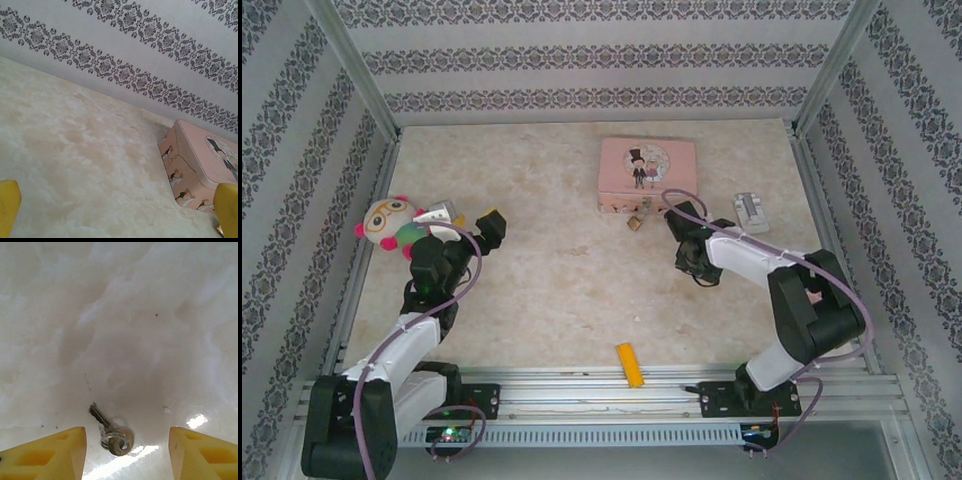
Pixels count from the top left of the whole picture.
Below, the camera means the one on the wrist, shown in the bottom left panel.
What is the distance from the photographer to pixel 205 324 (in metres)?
0.110

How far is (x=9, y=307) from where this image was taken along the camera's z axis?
10.6 centimetres

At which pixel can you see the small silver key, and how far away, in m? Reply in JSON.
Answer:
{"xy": [110, 432], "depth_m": 0.113}

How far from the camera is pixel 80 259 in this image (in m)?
0.105

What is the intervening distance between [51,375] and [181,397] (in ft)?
0.248

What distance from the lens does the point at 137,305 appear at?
0.354ft

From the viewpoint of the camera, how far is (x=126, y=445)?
113 millimetres

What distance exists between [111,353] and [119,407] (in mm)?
31

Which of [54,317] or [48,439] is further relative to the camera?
[54,317]

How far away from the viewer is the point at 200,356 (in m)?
0.111

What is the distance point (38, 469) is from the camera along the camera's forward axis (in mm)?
60

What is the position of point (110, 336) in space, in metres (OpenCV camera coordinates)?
(-0.005, -0.014, 0.109)

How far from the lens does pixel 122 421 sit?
11.3 cm

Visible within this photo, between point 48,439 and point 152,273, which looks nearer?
point 48,439

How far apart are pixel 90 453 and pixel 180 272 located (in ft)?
0.379

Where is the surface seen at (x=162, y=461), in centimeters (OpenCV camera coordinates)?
(2.7, 6.0, 11.5)

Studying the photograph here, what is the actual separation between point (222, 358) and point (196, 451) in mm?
65

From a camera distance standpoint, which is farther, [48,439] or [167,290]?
[167,290]
